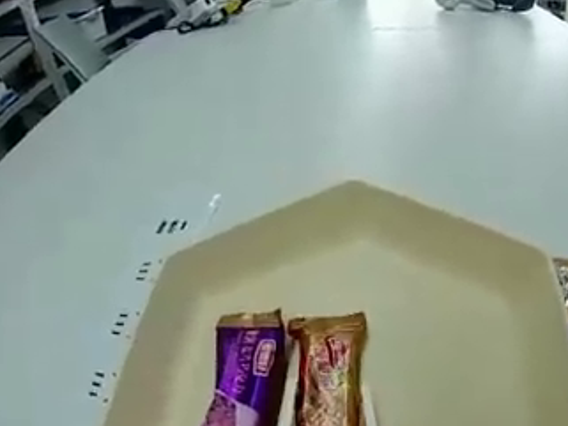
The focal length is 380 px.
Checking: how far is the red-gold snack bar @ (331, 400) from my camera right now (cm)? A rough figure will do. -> 13 cm
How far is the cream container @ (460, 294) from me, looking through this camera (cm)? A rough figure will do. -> 16 cm
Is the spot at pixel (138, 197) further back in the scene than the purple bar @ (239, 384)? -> yes
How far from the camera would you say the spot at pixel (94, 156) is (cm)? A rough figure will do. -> 42 cm
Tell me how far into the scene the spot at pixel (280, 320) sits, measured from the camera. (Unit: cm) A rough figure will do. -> 16 cm
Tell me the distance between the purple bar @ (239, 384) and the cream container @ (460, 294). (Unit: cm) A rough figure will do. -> 11 cm
